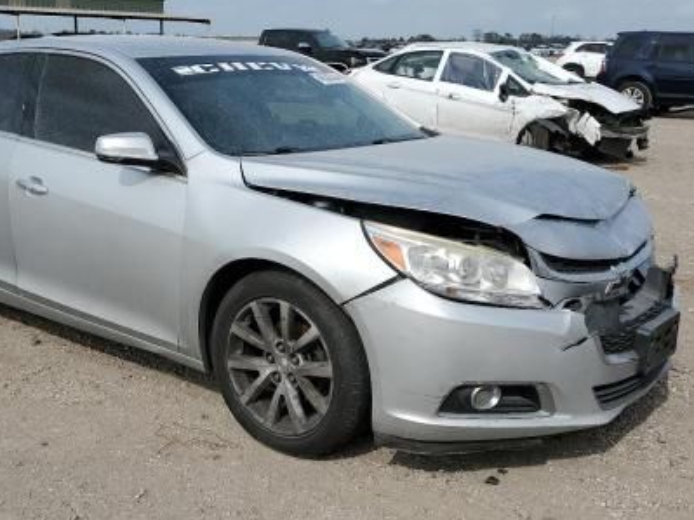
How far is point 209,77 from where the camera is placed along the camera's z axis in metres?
4.40

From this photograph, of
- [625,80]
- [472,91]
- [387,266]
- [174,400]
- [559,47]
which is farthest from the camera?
[559,47]

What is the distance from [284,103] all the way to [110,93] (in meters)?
0.81

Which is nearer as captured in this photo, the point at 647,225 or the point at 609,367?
the point at 609,367

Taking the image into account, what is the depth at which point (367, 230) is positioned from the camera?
3452 mm

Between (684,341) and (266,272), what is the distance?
2687 mm

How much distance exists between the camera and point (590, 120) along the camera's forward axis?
1233cm

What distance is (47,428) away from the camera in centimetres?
394

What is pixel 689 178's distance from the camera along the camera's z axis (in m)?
11.8

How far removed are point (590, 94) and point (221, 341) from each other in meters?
10.1

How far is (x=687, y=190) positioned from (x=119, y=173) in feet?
26.9

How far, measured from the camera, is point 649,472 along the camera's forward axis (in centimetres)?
370

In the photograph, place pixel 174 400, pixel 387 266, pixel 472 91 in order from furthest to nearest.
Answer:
pixel 472 91 → pixel 174 400 → pixel 387 266

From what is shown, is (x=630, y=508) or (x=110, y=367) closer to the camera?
(x=630, y=508)

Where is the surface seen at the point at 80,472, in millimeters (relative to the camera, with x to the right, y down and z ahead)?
(-1018, 813, 3565)

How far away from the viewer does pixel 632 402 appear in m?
3.75

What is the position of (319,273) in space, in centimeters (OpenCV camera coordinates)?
(-10, 5, 344)

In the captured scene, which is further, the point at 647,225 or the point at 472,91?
the point at 472,91

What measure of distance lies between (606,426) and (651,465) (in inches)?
11.9

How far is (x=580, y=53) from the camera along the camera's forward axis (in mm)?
25753

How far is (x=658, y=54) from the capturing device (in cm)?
2047

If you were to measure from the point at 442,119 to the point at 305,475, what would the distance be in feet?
32.2

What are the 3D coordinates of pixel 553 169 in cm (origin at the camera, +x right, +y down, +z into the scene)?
(89, -39, 419)
